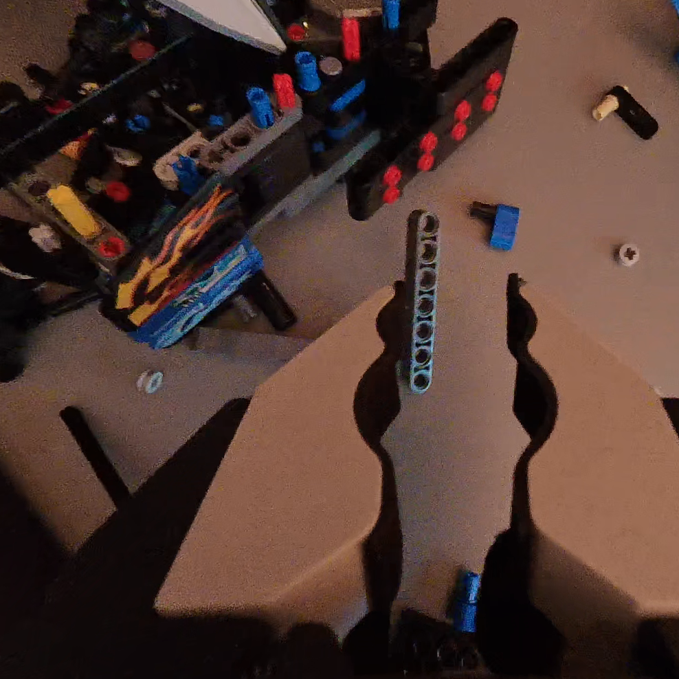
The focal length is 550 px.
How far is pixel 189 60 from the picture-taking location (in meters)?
0.158

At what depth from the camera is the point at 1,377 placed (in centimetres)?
19.3

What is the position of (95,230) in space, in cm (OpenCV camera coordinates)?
(-5.4, -2.5, 14.5)

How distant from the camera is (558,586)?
0.066 meters

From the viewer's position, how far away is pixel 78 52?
0.529ft

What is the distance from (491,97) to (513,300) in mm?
92

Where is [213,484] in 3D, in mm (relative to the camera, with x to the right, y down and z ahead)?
(-16, 20, 83)

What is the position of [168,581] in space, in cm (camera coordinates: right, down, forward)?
(-1.9, 2.8, 7.1)

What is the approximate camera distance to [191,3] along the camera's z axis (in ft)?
0.454

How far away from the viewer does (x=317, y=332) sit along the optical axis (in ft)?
0.628

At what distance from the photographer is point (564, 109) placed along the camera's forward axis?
192mm

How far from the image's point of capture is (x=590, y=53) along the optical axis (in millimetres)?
193

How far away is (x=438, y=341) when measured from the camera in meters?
0.187

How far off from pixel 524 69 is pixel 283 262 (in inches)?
4.45

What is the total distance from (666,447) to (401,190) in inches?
5.12
